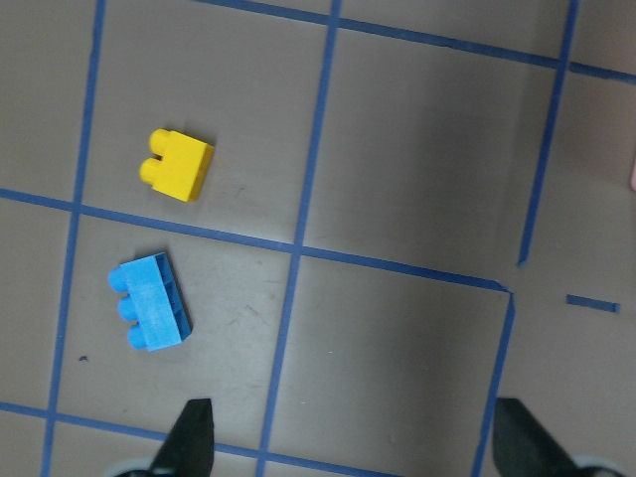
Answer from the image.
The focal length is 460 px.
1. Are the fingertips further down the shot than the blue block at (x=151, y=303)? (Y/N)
Y.
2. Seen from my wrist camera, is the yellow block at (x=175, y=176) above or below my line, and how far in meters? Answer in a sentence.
Moving 0.087 meters up aligns it.
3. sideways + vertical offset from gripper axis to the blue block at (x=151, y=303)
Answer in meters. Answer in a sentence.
You'd move 0.185 meters to the left and 0.040 meters down.
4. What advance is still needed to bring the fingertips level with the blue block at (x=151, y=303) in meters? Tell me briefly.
Around 0.299 meters forward.
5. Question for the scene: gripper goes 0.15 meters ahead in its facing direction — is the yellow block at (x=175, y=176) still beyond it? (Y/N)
Y
